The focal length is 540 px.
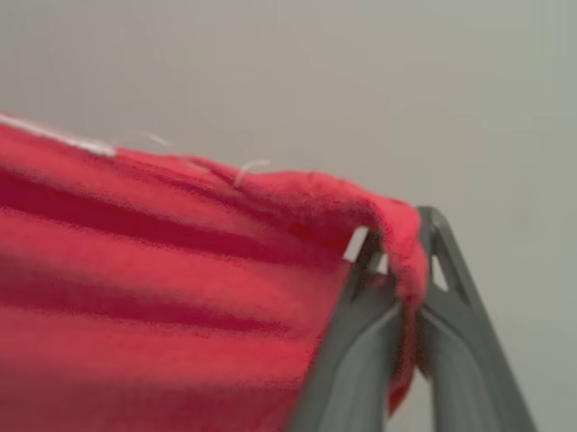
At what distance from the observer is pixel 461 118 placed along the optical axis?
0.30m

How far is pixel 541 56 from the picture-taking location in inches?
11.36

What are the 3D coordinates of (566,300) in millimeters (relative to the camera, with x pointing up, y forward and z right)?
(-36, 207, 114)

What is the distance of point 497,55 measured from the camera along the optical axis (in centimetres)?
29.4

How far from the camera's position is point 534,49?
290mm

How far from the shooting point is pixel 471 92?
299 millimetres

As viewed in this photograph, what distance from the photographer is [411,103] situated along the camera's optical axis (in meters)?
0.31

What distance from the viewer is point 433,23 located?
0.978 ft

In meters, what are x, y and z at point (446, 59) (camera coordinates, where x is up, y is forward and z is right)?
(0.092, 0.300, 0.092)

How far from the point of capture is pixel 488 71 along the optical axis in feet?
0.97

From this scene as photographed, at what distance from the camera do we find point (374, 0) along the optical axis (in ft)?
0.99
